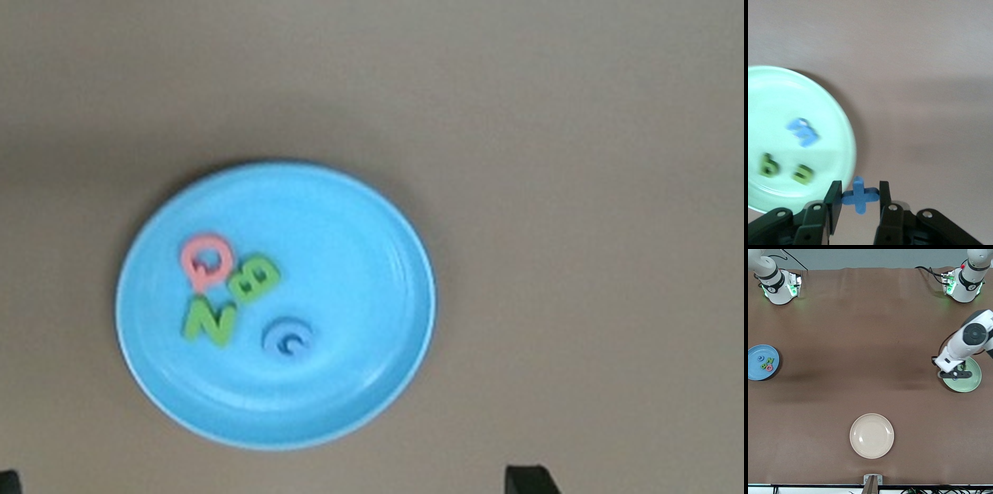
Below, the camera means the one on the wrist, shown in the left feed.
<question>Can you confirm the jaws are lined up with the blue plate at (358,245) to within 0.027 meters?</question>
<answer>No.</answer>
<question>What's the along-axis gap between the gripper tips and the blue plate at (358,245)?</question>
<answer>About 35.2 centimeters.</answer>
